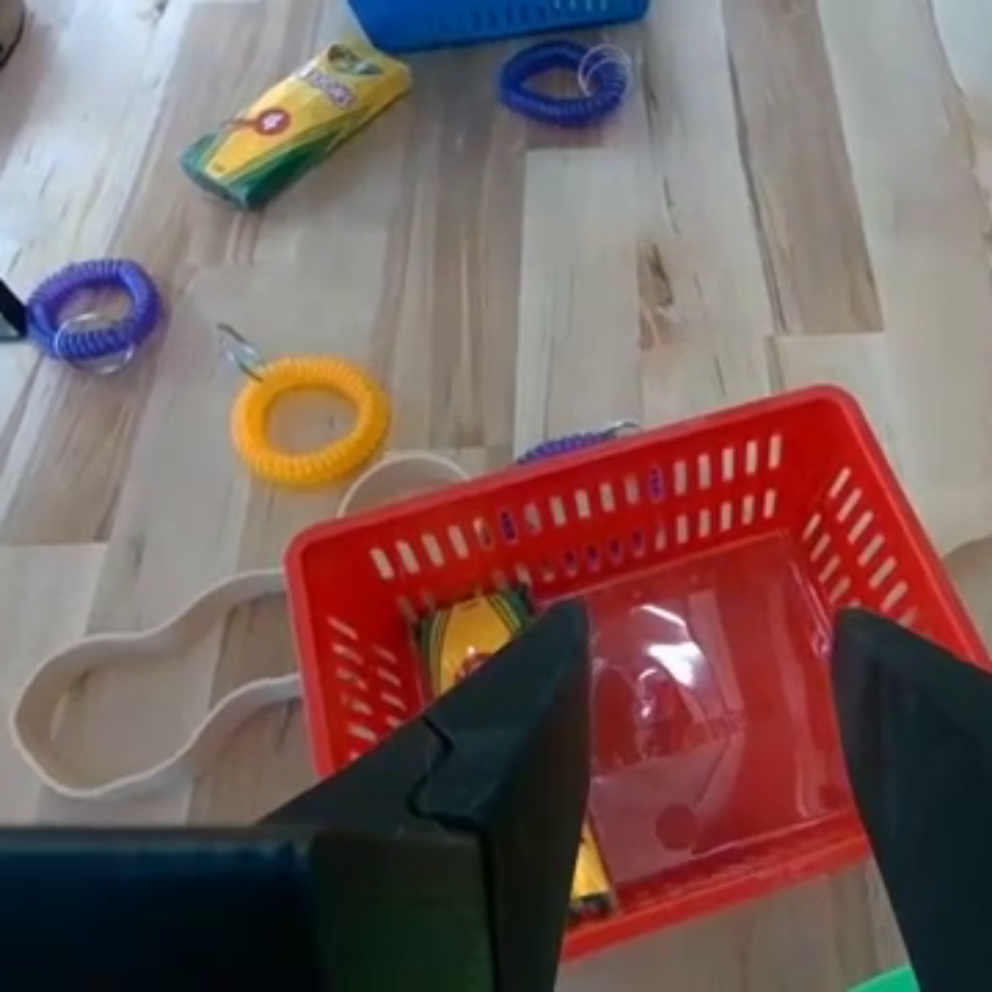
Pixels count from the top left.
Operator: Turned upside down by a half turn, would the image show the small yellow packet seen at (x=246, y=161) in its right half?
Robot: yes
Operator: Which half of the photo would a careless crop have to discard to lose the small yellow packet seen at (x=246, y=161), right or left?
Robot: left
